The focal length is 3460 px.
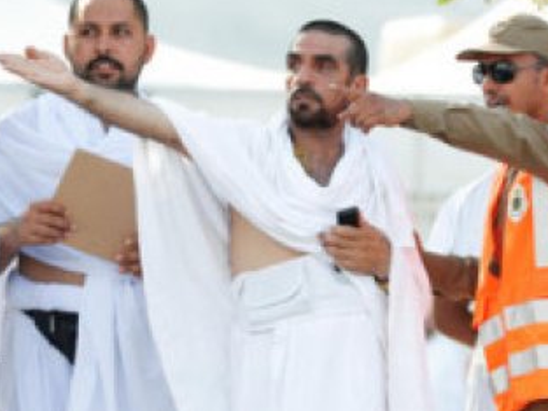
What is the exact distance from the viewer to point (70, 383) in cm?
1156

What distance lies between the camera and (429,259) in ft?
39.0

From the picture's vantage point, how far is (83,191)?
1142 cm

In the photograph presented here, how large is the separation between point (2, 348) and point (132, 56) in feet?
3.58

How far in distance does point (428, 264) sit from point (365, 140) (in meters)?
0.68

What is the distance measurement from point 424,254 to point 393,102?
73.2 inches

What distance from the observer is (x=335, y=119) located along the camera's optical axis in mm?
11122

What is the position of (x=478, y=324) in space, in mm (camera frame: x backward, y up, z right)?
(-11406, -393, 675)

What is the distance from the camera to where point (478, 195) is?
13.4 metres

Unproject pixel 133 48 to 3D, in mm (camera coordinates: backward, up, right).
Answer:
(-11693, 530, -471)

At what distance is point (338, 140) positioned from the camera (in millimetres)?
11283

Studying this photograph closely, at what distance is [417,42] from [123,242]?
3370 centimetres

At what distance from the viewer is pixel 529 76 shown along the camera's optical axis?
1115 cm

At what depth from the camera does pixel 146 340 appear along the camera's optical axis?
1167 centimetres

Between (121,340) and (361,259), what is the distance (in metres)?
1.05

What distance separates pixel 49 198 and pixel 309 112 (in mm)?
1027

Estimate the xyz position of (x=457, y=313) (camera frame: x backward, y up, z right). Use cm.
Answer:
(-1265, -40, 67)

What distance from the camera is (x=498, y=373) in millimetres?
11131
